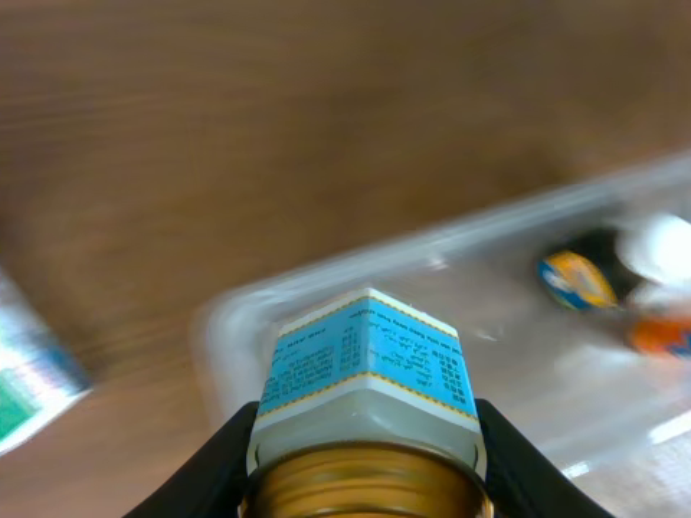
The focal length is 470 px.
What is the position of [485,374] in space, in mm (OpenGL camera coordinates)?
(97, -80, -317)

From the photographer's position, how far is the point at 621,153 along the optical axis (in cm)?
35.3

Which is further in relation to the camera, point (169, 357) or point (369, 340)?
point (169, 357)

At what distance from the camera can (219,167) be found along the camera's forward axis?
33.3 cm

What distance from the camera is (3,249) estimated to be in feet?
1.033

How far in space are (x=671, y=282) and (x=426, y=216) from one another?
15.8 cm

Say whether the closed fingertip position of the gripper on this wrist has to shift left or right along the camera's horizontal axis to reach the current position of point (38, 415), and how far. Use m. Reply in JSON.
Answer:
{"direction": "left", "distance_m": 0.177}

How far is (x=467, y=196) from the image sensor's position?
0.340 meters

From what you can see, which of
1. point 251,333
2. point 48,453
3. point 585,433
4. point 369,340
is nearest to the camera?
point 369,340

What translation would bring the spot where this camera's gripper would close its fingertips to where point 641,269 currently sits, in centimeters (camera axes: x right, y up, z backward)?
(14.7, 2.9, -13.5)

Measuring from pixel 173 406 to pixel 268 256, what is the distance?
11.3 centimetres

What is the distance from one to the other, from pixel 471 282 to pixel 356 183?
109mm

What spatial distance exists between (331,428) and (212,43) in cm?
34.8

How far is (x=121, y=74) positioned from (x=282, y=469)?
13.78 inches

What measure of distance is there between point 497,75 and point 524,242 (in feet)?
0.442

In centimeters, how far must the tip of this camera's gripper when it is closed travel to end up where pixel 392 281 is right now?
23.2

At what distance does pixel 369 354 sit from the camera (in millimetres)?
79

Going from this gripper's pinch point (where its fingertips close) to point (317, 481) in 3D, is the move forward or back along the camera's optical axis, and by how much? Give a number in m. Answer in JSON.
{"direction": "back", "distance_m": 0.027}

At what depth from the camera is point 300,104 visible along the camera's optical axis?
34.6 centimetres

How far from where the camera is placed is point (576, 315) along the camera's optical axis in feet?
1.078

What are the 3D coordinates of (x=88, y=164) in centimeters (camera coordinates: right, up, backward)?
(-17.5, 6.4, -32.8)

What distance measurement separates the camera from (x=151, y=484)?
29.4cm

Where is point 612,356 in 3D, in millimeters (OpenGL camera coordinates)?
(193, -70, -325)

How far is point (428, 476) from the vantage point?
0.226 ft

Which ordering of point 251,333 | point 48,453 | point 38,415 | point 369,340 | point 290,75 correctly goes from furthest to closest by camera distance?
point 290,75, point 48,453, point 38,415, point 251,333, point 369,340

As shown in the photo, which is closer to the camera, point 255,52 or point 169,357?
point 169,357

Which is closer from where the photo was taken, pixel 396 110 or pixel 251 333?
pixel 251 333
